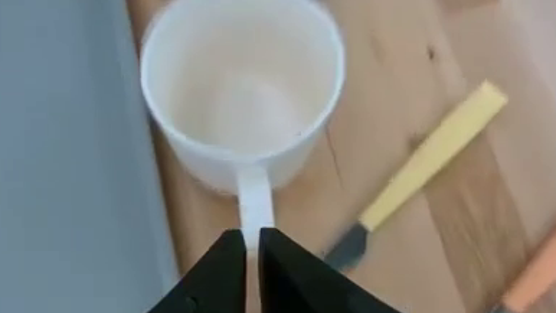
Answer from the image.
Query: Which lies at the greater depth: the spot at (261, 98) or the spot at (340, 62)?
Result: The spot at (261, 98)
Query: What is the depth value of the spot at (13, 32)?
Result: ~0.282m
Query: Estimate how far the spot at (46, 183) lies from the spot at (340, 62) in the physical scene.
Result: ~0.181m
